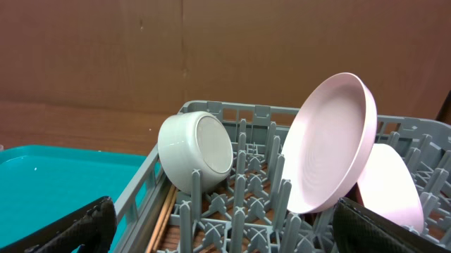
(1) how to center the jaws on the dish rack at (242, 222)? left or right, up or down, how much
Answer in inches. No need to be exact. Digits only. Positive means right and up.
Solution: 1, -4
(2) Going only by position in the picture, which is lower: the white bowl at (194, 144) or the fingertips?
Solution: the fingertips
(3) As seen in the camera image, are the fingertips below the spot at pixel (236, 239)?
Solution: no
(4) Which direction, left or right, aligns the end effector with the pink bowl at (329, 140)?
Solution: right
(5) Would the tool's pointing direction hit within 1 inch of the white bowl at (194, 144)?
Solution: no
